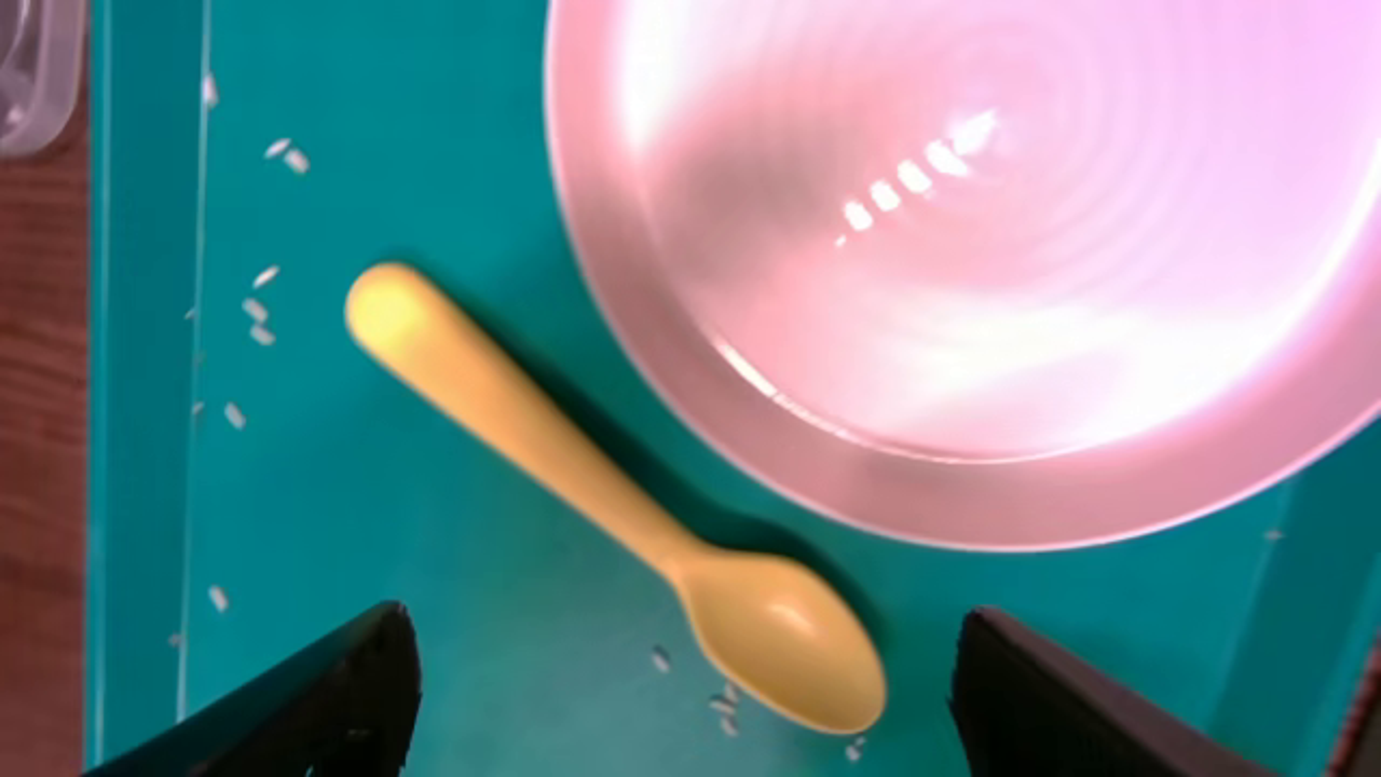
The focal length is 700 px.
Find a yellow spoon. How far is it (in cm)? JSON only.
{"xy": [780, 629], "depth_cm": 16.8}
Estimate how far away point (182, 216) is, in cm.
17.0
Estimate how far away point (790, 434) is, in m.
0.156
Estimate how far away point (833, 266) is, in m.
0.153
